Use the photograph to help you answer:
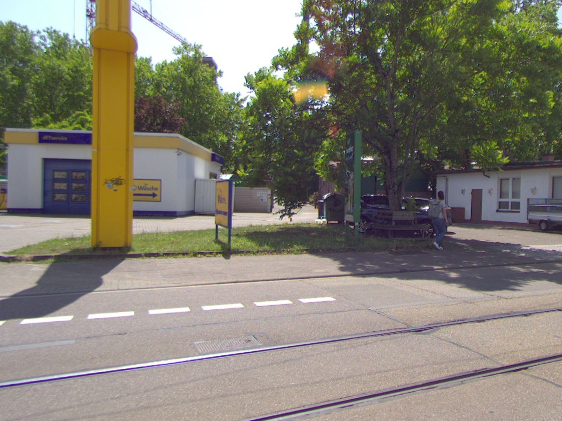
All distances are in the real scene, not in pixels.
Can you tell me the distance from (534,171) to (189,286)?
2174 cm

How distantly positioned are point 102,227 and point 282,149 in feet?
19.3

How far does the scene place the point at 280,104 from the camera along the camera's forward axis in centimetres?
1499

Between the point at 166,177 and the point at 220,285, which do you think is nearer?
the point at 220,285

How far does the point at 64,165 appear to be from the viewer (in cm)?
2736

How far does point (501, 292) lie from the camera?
7.08 meters

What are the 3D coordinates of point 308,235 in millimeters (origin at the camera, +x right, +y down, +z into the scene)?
(823, 719, 13557)

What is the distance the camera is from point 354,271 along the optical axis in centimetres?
946

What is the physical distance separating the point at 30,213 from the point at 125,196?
14.8 metres

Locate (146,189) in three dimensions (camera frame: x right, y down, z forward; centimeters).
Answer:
(-744, -114, 2689)

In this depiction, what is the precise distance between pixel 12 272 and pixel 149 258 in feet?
8.06

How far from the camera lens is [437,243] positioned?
13536mm

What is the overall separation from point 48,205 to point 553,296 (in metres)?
26.8

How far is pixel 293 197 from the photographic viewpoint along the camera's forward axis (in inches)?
648

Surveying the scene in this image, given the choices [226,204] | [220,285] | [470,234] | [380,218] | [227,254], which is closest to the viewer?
[220,285]

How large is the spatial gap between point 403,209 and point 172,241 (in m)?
7.69

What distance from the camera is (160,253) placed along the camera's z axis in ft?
36.2

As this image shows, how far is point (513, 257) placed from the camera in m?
11.5

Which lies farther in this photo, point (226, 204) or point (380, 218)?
point (380, 218)

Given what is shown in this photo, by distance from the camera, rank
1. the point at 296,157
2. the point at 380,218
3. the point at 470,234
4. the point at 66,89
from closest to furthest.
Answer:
the point at 296,157 < the point at 380,218 < the point at 470,234 < the point at 66,89

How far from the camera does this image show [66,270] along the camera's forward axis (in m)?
9.17

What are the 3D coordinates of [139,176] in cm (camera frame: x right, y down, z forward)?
(-777, -184, 2684)

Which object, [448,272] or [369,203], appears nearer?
[448,272]
